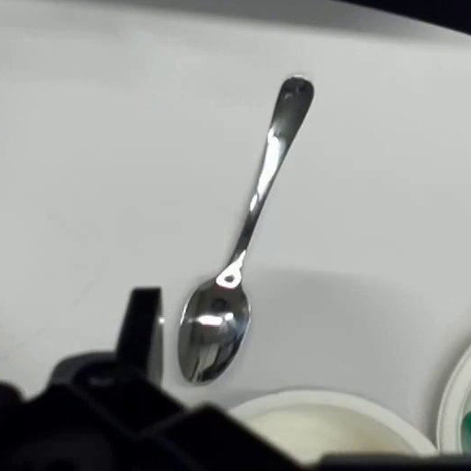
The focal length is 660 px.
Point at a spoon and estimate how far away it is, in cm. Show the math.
Location: (250, 226)
Opposite edges: (196, 384), (283, 83)
Span in pixels = sqrt((283 - 196)^2 + (384 - 83)^2) = 313 px
True span: about 17.6 cm
Distance = focal length * true span / span in pixels = 660 * 17.6 / 313 = 37.1 cm
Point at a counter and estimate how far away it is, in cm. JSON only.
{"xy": [66, 109], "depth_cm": 36.2}
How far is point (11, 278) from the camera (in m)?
0.37
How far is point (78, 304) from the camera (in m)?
0.37
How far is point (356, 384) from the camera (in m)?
0.38
